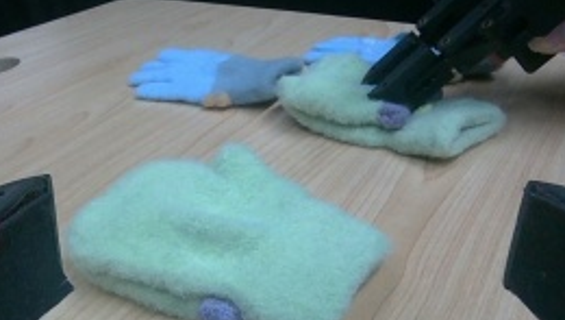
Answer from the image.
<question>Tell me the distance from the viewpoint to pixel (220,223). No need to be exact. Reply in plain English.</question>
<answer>Maybe 18 cm.</answer>
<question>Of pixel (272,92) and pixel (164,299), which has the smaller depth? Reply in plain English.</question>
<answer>Should be pixel (164,299).</answer>
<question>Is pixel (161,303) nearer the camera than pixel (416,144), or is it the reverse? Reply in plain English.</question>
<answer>The nearer one is pixel (161,303).</answer>
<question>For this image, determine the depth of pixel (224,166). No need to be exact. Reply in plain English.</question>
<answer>About 20 cm from the camera.</answer>
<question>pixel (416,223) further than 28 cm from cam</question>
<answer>no</answer>
